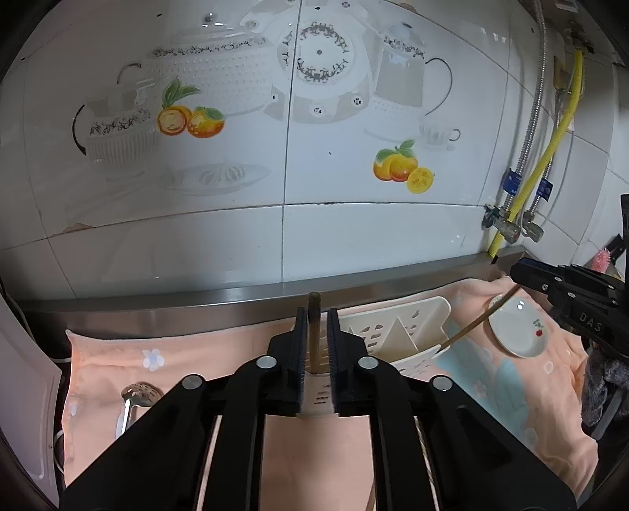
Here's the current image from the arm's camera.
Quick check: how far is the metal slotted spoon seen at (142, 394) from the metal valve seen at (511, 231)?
I'd say 0.625 m.

